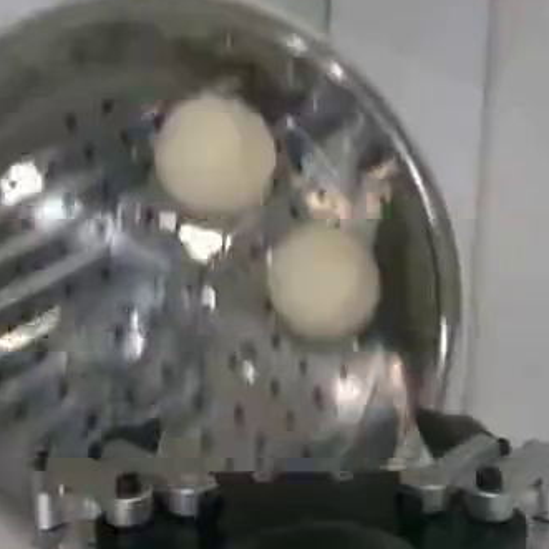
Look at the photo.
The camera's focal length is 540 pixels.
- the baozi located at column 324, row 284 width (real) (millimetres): 68
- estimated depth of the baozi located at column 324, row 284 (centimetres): 32.3
